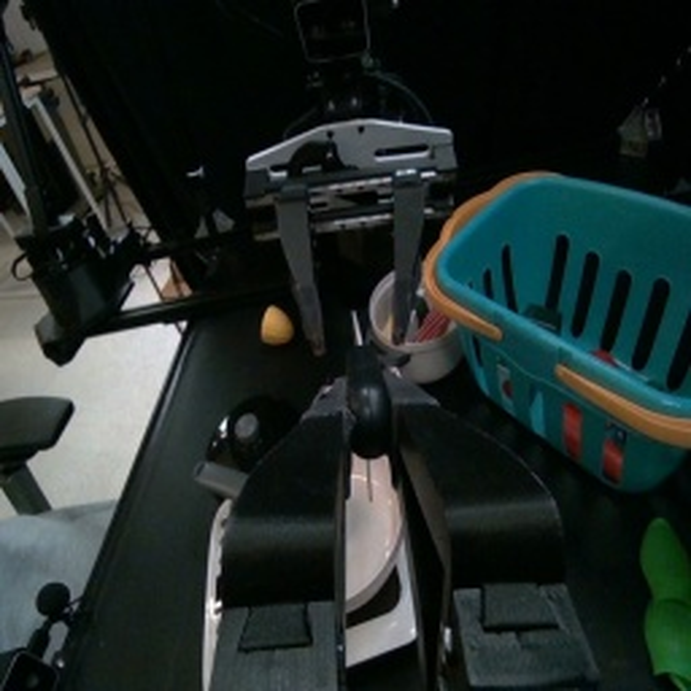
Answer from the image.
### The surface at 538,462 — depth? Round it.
Maybe 41cm.

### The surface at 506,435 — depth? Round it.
Maybe 44cm.

